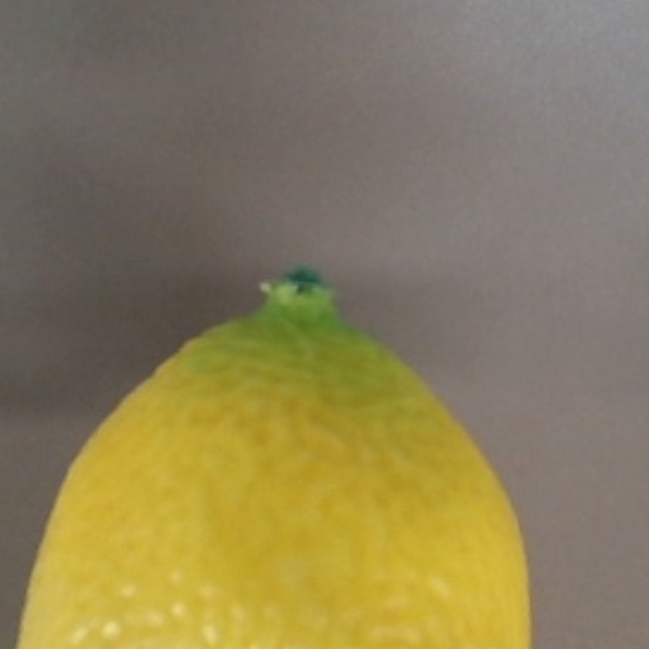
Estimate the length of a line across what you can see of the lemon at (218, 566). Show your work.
Real size ≈ 5.6 cm
Opposite edges: (34, 566), (523, 566)
Size in pixels = 523 − 34 = 489 px
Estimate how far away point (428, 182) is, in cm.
28.7
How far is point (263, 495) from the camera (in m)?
0.094
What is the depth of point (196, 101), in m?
0.280
